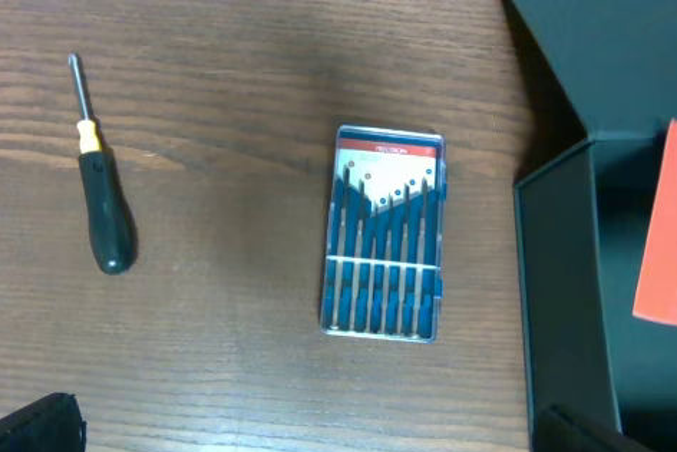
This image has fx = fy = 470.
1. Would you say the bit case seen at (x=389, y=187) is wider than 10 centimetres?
no
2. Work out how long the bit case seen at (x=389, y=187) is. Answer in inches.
about 5.3 inches
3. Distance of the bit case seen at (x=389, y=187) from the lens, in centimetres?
about 30.1 centimetres
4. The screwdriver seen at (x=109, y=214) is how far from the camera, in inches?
about 10.9 inches
